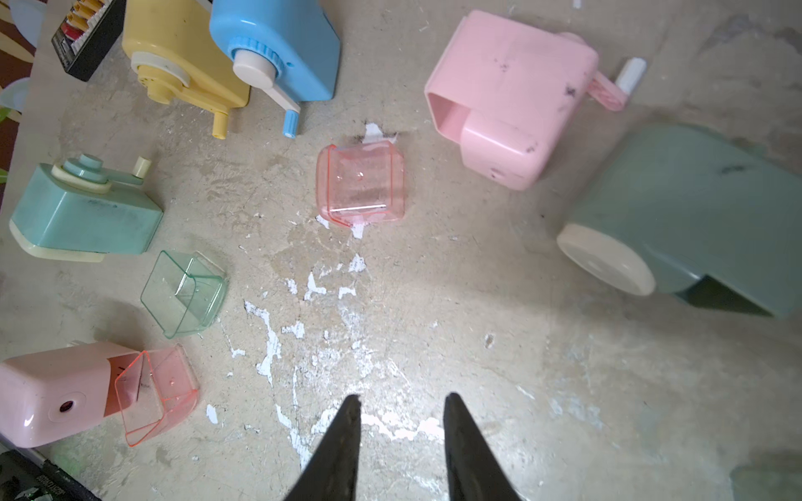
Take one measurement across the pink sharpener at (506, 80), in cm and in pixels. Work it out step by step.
Actual size ≈ 8.4 cm
Edge pixels: (458, 24), (557, 140)
Size in the image = √((557 − 458)² + (140 − 24)²) = 153 px
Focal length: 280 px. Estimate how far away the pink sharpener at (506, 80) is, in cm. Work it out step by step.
Distance = focal length × actual size / size in the image = 280 × 8.4 / 153 = 15.4 cm
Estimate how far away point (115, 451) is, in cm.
29.3
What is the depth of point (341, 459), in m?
0.068
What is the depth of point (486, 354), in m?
0.192
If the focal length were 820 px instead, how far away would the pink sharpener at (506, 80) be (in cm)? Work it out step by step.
Distance = focal length × actual size / size in the image = 820 × 8.4 / 153 = 45.0 cm
